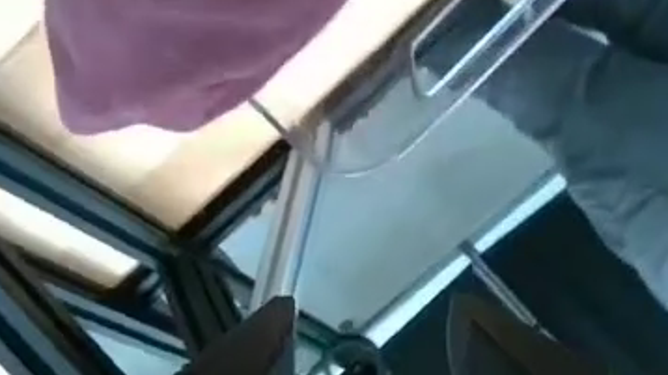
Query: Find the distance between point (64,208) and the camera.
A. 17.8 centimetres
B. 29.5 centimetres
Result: B
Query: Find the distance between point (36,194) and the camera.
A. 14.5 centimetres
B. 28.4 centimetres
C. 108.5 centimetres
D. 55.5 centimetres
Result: B
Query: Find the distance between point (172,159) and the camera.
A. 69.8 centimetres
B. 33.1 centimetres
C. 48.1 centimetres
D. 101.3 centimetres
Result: B
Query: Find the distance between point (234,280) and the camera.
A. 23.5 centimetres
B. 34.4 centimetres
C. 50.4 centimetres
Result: B
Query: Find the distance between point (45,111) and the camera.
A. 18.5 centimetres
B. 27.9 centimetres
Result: B
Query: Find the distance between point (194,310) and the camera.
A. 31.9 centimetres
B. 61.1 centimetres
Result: A
